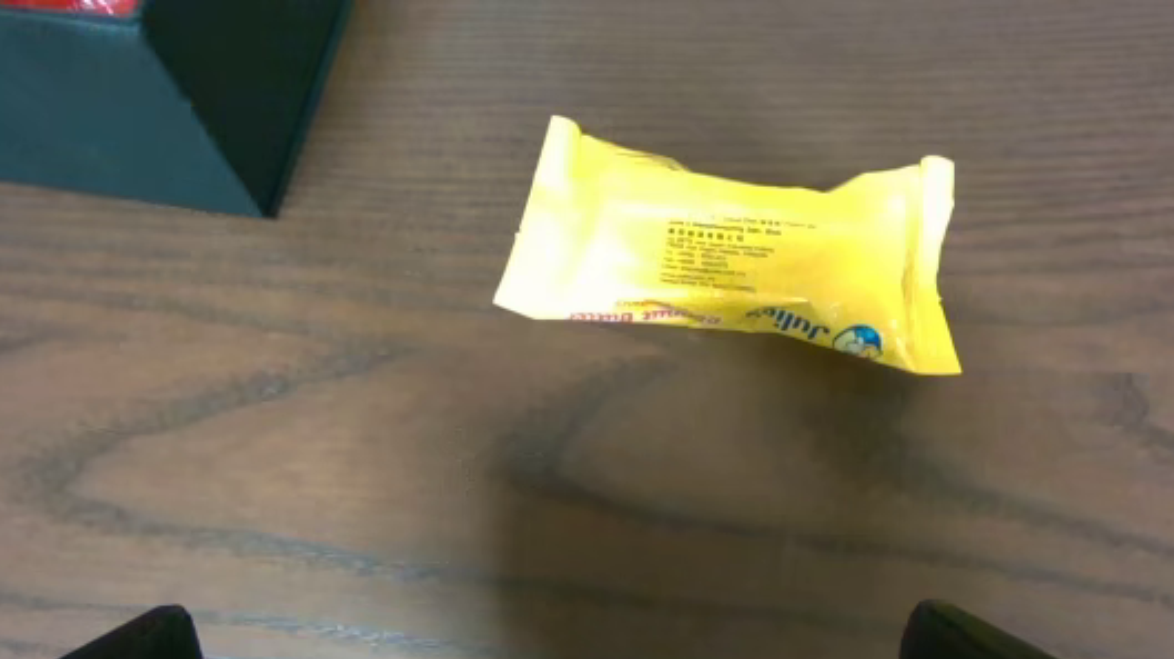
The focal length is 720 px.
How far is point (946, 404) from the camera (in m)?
0.208
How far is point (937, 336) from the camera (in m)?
0.200
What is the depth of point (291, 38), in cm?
22.9
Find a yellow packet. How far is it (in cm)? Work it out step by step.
Pixel: (662, 245)
Edges: (526, 208), (937, 266)
Size in the image = √((937 - 526)² + (266 - 208)²) = 415 px
True size ≈ 11.9 cm
Distance from the camera = focal length × true size / size in the image = 720 × 11.9 / 415 = 20.6 cm
